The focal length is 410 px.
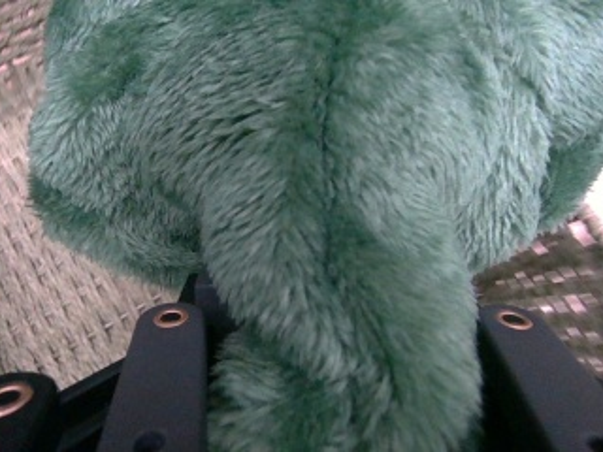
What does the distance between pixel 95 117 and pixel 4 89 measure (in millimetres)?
256

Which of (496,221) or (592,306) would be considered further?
(592,306)

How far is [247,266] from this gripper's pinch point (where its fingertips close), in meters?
0.044

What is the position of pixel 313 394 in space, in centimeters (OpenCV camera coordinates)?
(0.2, 2.7, 6.5)

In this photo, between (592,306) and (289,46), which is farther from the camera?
(592,306)

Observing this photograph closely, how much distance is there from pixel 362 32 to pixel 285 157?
0.087ft

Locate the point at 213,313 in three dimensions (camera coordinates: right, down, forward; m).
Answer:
(-0.017, 0.017, 0.078)

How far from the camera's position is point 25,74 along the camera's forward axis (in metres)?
0.271

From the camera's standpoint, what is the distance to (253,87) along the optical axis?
7.4 cm

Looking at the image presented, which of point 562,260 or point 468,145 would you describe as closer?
point 468,145

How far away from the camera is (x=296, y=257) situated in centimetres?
6.9

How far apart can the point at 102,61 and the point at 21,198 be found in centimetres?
21.9

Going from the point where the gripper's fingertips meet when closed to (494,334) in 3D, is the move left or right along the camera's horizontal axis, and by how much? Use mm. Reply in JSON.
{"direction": "right", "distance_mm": 29}

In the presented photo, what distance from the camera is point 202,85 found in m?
0.076

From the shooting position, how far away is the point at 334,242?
0.228ft

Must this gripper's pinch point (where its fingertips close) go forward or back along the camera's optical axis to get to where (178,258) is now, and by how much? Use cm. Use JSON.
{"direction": "back", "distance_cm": 2.1}

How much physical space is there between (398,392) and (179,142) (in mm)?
58

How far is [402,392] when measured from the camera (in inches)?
2.44

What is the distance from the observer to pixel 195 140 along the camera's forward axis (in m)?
0.076

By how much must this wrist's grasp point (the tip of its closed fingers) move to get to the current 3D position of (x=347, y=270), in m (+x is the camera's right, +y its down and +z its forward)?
(0.004, 0.000, -0.046)

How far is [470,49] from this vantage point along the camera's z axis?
78mm

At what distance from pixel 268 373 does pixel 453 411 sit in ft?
0.094

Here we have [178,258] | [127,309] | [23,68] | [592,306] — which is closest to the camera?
[178,258]

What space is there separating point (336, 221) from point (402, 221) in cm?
1.1

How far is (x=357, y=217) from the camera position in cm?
7.0

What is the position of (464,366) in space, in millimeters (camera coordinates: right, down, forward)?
(25, 22, 64)

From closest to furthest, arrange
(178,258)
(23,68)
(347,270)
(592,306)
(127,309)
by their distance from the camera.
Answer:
1. (347,270)
2. (178,258)
3. (592,306)
4. (127,309)
5. (23,68)
